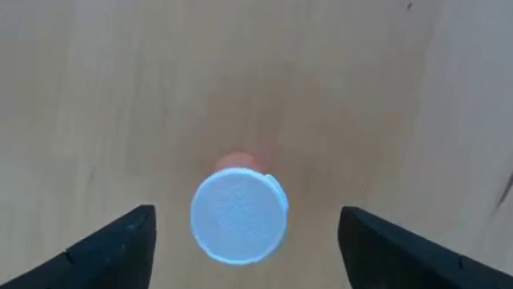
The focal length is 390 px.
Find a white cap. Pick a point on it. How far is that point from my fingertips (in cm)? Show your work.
Where the fingertips would meet: pixel (245, 229), depth ≈ 11.0 cm
White cap: pixel (238, 218), depth ≈ 10.1 cm
Forward = object depth - fingertip depth = 10.1 - 11.0 = -0.9 cm
Right of the fingertips ≈ -0.3 cm
Down from the fingertips ≈ -0.4 cm
Total distance = √(forward² + right² + down²) = √((-0.9)² + (-0.3)² + (-0.4)²) = 1.0 cm
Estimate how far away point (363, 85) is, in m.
0.154
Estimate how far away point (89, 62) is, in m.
0.160
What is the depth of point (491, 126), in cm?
15.4
